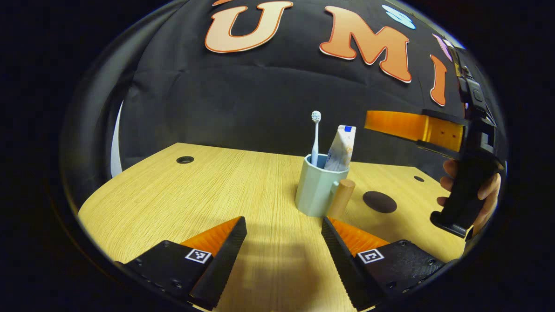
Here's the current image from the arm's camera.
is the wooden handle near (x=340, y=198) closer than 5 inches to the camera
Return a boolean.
false

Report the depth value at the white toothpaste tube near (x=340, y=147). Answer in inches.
I'd estimate 8.0 inches.

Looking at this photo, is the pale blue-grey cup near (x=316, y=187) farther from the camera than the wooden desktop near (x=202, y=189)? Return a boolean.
false

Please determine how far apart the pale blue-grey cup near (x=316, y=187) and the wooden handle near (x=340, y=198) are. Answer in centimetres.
It comes to 5.1 centimetres.

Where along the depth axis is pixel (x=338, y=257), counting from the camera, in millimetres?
Somewhere near 83 millimetres.

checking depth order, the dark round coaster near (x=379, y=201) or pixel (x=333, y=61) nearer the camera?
The dark round coaster near (x=379, y=201) is nearer the lens.

